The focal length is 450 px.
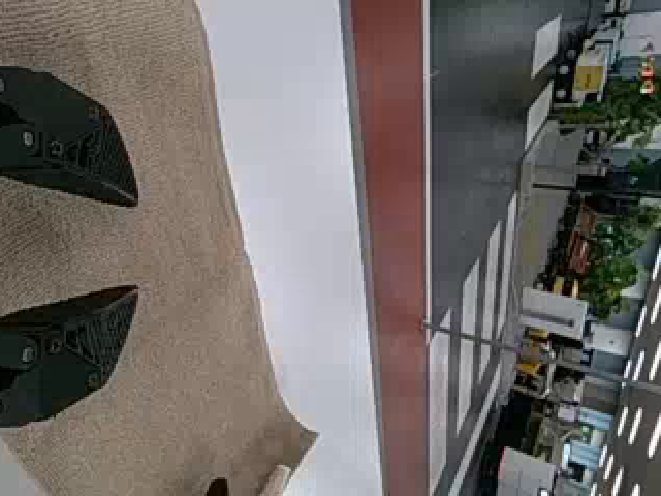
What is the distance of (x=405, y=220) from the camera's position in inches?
113.51

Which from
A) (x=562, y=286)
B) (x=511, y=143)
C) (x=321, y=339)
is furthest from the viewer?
(x=562, y=286)

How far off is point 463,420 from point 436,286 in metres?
2.657

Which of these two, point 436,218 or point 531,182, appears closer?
point 436,218

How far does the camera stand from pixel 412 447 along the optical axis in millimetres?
3893

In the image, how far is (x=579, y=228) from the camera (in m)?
11.038

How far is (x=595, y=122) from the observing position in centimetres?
763.1

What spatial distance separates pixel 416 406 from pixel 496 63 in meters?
3.203

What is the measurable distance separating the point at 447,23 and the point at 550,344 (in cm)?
694.2

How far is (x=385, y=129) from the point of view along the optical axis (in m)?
2.400

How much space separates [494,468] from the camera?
7395 millimetres

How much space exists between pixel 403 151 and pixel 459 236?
1.627m

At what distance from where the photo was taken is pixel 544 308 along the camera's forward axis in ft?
22.874

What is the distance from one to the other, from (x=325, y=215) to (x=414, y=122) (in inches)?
97.46

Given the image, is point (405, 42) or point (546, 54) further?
point (546, 54)

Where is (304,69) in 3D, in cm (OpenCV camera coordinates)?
(-2.2, -14.8, 36.9)

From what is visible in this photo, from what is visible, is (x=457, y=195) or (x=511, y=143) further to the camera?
(x=511, y=143)

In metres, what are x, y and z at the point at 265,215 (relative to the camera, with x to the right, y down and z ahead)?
(-0.054, -0.026, 0.364)

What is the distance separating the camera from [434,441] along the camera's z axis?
453.7cm

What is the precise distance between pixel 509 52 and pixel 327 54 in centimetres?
499.3

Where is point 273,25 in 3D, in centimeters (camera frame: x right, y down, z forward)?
(-4.3, -16.6, 32.9)

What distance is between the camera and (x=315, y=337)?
1.523 feet

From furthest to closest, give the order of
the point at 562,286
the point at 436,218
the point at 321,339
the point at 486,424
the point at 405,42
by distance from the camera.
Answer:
1. the point at 562,286
2. the point at 486,424
3. the point at 436,218
4. the point at 405,42
5. the point at 321,339
